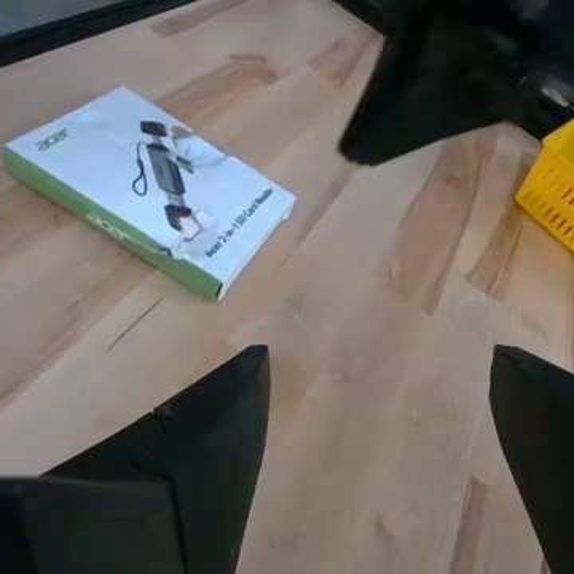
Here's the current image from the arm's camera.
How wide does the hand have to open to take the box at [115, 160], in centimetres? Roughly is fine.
About 11 cm.
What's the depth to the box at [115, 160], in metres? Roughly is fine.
About 0.25 m.
